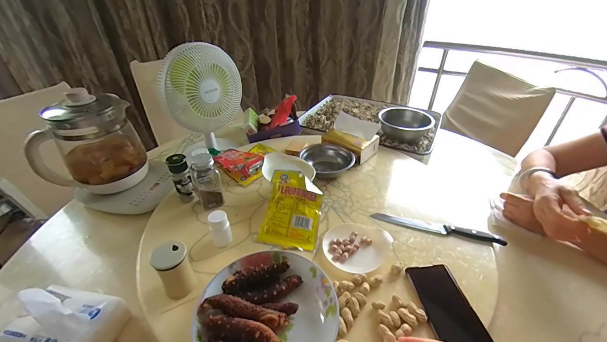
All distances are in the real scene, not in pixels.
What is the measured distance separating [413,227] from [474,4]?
129.6 cm

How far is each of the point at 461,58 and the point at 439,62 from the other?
100 millimetres

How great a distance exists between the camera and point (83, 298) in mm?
416

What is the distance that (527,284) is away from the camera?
482 millimetres

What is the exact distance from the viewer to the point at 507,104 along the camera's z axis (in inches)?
37.19

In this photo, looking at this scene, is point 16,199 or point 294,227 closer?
point 294,227

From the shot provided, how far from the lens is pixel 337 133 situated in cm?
75.9

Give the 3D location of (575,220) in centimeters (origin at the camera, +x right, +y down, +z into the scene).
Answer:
(45.4, 8.3, 46.0)

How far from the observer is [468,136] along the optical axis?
108.2cm

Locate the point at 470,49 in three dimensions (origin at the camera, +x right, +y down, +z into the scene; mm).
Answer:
(846, -615, 1403)

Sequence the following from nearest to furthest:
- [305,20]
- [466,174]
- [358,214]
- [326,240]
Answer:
[326,240], [358,214], [466,174], [305,20]

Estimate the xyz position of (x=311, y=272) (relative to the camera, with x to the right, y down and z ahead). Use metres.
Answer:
(0.012, 0.160, 0.437)

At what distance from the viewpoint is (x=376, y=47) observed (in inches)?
56.64

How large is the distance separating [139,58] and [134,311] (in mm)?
1130

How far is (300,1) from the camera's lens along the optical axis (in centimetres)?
139.2

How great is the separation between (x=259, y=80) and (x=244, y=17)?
1.048 ft

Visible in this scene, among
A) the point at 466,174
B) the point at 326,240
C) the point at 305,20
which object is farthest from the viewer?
the point at 305,20

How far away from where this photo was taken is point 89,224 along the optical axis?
597 mm

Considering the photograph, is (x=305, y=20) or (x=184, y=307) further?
(x=305, y=20)

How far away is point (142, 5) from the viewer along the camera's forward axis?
1176 millimetres

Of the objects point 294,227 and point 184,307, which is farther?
point 294,227

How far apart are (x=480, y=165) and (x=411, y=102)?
2.512 feet

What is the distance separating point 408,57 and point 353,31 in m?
0.313
